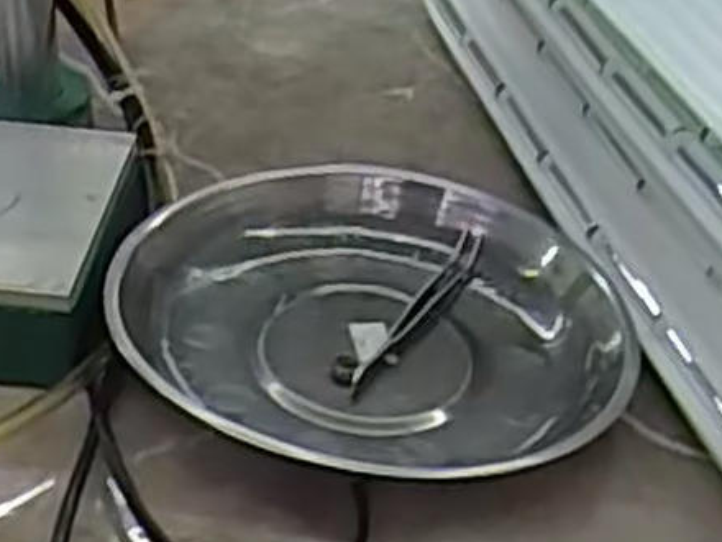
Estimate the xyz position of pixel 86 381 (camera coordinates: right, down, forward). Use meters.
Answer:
(-0.107, 0.043, 0.508)

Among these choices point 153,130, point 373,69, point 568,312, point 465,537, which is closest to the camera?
point 465,537

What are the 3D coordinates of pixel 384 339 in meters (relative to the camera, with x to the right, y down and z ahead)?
(0.010, 0.028, 0.545)

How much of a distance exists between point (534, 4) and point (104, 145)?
0.743ft

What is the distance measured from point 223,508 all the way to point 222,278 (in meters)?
0.129

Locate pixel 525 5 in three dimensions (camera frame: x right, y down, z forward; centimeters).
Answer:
(8.4, -13.4, 65.9)

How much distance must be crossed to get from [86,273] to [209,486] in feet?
0.322

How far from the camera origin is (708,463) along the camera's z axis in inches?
19.76

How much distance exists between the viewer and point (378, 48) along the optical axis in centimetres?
78.0

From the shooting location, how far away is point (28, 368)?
1.685 feet

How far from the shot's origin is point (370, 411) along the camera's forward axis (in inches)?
20.29

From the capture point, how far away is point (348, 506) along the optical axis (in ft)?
1.554

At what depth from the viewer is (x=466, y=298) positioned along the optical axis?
583 millimetres

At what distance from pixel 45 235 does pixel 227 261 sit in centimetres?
8.8

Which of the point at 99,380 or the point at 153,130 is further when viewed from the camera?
the point at 153,130

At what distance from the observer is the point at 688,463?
0.505 m

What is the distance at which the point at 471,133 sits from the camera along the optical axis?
0.708m

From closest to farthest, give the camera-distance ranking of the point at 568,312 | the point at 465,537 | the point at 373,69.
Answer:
the point at 465,537
the point at 568,312
the point at 373,69

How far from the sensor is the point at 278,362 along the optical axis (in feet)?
1.754

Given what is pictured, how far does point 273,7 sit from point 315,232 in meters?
0.258

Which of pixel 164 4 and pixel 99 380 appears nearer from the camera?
pixel 99 380

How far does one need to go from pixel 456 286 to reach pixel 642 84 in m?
0.120
